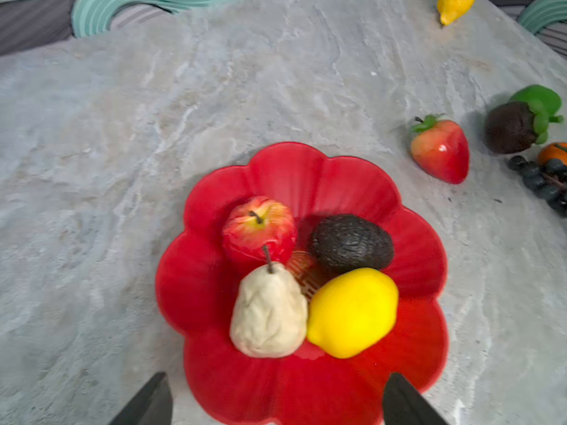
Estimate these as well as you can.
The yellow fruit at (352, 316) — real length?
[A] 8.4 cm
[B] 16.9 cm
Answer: [A] 8.4 cm
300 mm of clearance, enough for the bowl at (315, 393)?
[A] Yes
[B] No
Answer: [A] Yes
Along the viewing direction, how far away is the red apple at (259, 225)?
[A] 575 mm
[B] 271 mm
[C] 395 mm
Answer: [B] 271 mm
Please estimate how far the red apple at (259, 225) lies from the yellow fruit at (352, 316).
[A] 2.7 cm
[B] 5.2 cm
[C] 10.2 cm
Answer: [C] 10.2 cm
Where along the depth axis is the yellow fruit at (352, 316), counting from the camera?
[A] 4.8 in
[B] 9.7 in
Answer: [B] 9.7 in
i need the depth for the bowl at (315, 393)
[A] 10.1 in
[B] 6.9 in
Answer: [A] 10.1 in
